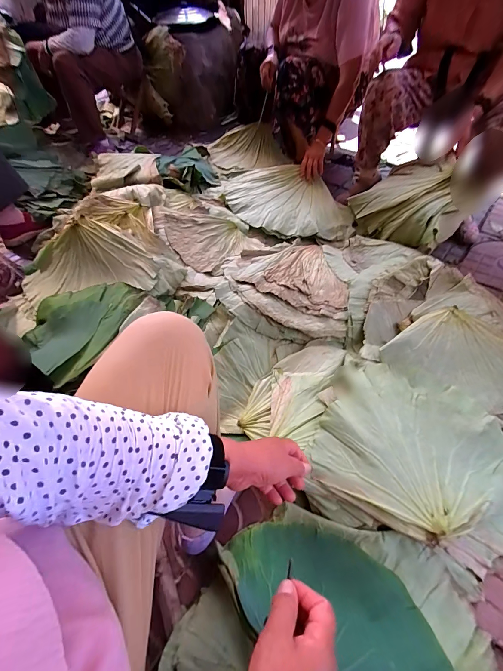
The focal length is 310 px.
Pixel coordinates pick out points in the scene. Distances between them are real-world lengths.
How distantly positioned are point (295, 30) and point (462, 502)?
2010 mm

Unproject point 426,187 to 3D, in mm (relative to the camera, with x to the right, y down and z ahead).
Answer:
(597, -506, 1060)

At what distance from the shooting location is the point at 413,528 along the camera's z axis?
570mm

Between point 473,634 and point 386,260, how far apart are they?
891mm

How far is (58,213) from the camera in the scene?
4.334ft

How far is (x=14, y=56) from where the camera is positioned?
132.4cm

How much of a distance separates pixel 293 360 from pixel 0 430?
2.285 feet

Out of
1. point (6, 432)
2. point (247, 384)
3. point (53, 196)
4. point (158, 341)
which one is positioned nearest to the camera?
point (6, 432)

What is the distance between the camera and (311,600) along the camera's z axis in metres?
0.32

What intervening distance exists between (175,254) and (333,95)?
1.05 m

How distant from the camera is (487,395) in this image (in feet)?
2.54

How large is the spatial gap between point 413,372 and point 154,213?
0.99 meters

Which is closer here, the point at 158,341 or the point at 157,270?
the point at 158,341

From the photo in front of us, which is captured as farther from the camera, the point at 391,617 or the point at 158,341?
the point at 391,617

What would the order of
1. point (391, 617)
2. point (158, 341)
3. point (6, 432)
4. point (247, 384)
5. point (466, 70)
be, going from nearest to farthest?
point (6, 432) → point (158, 341) → point (391, 617) → point (247, 384) → point (466, 70)

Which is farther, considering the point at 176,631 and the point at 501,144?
the point at 501,144

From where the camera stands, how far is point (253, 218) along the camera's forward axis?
126.0 centimetres

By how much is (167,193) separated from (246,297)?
0.65 metres

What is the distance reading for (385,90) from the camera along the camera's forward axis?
1053 millimetres

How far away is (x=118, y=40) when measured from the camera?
65.89 inches

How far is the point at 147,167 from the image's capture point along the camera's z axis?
1.35 meters

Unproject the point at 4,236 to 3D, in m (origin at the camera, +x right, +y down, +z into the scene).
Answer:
(-1.077, -0.431, 1.355)

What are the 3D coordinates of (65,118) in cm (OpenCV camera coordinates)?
(-112.3, -130.7, 186.8)
